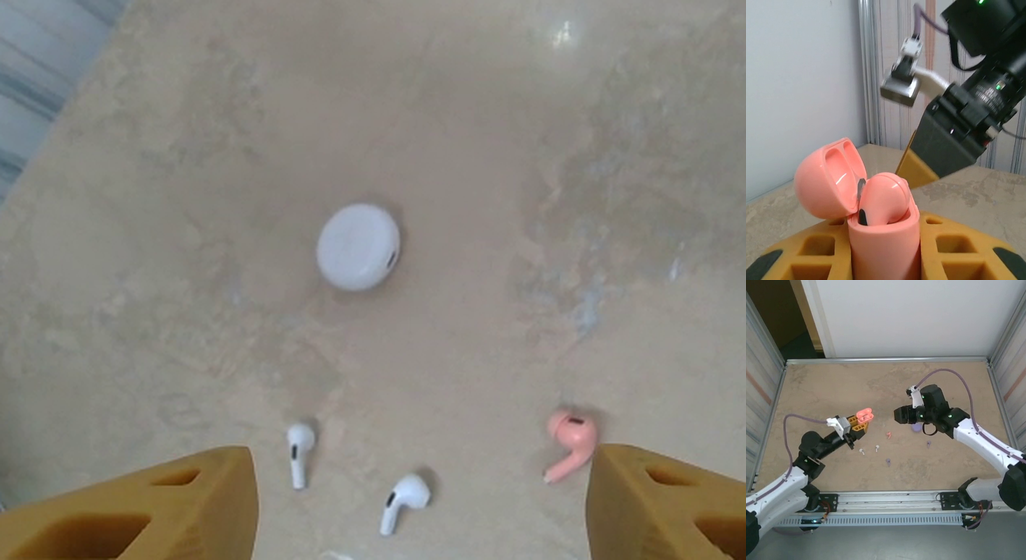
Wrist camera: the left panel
> how much further forward from the jaw tips to the white case at <360, 248>
0.239 metres
> Where does the white case at <360, 248> sit, left or right, with respect to the gripper?
left
